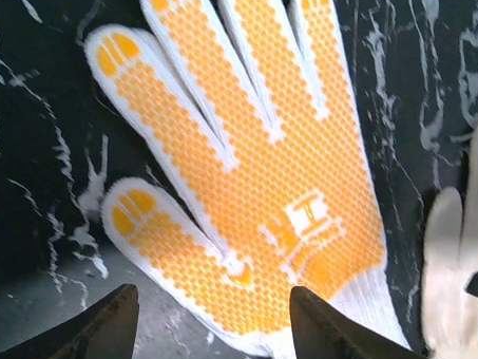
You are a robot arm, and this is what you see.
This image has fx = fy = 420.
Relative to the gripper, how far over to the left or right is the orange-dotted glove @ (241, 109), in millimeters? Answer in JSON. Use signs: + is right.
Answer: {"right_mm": 12}
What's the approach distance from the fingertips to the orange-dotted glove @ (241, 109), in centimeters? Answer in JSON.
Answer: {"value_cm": 8.8}
